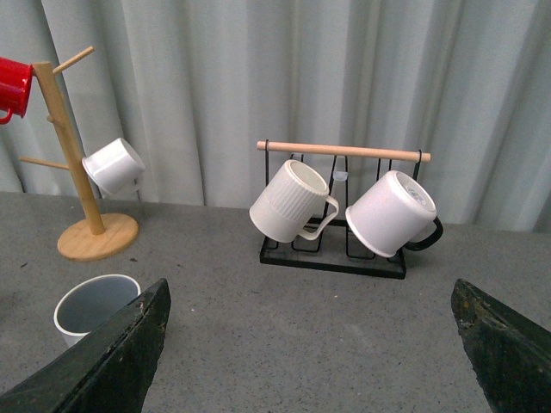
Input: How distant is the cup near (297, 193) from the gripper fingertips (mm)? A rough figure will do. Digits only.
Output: 359
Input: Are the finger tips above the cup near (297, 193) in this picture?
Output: no
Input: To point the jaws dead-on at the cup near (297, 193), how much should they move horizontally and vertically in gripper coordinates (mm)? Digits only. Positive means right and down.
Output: (19, 138)
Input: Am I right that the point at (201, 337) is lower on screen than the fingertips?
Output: yes
